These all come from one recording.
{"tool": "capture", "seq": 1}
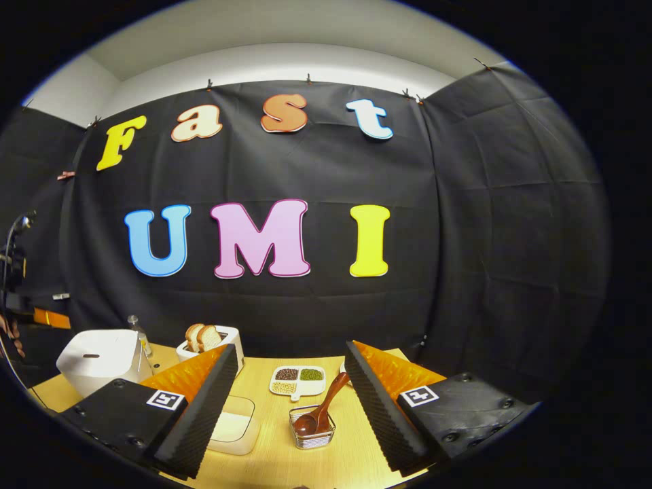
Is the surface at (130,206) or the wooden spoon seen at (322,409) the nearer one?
The wooden spoon seen at (322,409) is the nearer one.
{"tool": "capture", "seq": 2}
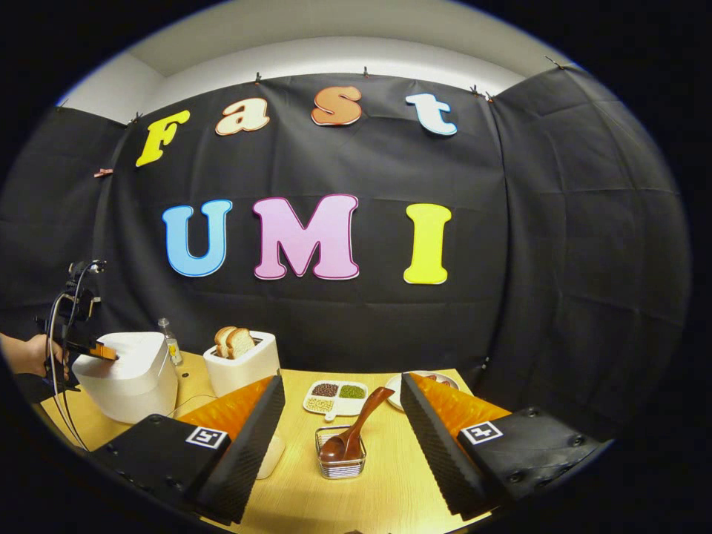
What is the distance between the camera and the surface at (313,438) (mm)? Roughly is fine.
About 367 millimetres.
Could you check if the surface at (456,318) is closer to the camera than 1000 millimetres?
yes
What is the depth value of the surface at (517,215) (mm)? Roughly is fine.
Maybe 767 millimetres.
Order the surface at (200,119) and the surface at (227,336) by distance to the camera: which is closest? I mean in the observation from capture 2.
It's the surface at (227,336).
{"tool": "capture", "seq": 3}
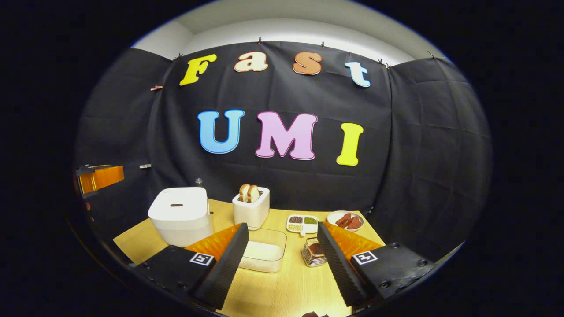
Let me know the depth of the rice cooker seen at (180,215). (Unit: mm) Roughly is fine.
Around 338 millimetres.
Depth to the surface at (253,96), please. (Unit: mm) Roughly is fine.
Looks like 773 millimetres.
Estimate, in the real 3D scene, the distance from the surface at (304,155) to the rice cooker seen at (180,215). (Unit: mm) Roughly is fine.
I'd say 724 millimetres.
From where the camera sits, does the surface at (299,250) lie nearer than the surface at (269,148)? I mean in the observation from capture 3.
yes
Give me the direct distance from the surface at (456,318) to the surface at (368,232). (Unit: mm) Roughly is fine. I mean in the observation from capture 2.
approx 480 millimetres
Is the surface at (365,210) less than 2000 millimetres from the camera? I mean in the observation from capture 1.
yes
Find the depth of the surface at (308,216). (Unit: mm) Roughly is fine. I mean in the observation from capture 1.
The surface at (308,216) sits about 786 millimetres away.
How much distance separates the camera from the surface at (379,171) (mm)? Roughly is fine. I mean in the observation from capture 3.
About 871 millimetres.
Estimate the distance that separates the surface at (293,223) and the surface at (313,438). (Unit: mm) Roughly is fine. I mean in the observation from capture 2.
Just about 703 millimetres.
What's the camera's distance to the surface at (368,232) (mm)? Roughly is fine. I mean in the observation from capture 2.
Approximately 773 millimetres.
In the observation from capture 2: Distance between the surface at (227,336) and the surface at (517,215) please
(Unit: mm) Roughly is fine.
Best guess: 1086 millimetres.
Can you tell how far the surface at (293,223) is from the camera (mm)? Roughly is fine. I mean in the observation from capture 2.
The depth is 754 millimetres.
